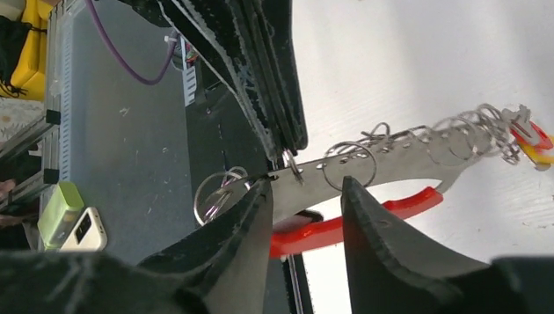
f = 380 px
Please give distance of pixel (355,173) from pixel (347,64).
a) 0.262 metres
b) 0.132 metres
a

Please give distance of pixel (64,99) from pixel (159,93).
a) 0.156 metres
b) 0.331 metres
b

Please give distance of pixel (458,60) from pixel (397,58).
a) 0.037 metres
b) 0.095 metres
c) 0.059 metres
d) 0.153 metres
c

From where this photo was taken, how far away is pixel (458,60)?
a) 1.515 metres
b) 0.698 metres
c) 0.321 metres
c

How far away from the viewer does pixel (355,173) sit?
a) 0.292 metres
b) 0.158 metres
b

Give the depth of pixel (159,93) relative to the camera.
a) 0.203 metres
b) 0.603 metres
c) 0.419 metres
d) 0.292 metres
b

